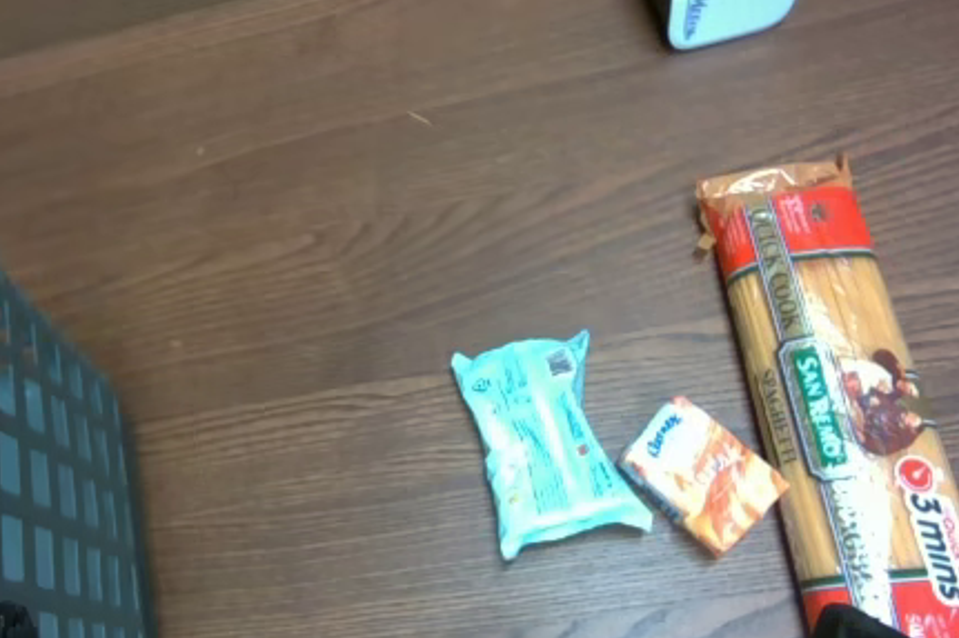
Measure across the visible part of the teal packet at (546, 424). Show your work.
Actual span ≈ 11.9 cm
Edge pixels: (524, 341), (575, 532)
Span in the image = sqrt((575 - 524)^2 + (532 - 341)^2) = 198 px
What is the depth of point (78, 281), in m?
0.533
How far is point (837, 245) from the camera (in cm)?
41.3
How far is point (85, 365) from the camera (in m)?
0.403
